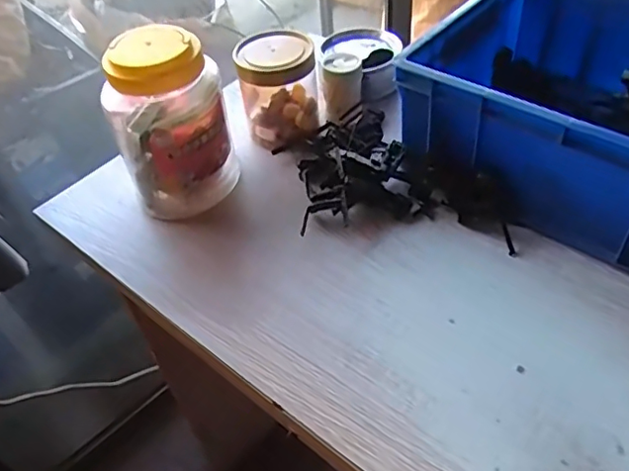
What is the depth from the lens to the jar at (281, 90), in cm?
62.9
